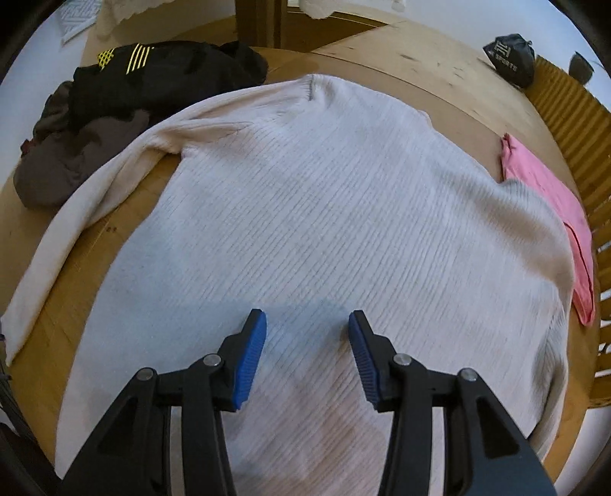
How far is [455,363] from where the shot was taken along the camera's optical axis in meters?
0.12

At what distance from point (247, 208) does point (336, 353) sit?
106 millimetres

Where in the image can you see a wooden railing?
(584, 130)

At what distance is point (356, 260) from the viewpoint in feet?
0.47

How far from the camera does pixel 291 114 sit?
0.20m

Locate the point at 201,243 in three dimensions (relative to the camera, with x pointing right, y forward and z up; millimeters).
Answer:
(-67, 141, 6)

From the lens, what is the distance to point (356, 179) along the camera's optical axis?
0.17 m

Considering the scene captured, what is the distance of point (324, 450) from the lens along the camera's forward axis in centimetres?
9.6

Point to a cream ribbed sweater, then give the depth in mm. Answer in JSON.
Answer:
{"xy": [325, 214], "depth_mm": 154}

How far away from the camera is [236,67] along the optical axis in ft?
0.66

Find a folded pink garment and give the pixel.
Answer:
(568, 202)

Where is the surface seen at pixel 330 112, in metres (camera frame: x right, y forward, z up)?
(0.023, 0.200, 0.136)

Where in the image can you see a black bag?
[510,57]

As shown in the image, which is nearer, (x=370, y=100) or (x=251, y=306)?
(x=251, y=306)

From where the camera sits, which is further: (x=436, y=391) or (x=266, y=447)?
(x=266, y=447)

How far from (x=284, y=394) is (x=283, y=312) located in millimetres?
46

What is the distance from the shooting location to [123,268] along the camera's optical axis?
12.6cm

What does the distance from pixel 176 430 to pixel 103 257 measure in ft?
0.45

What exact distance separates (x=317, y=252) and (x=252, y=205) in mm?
54

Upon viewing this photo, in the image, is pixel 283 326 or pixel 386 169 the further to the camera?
pixel 386 169

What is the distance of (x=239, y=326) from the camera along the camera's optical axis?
120mm
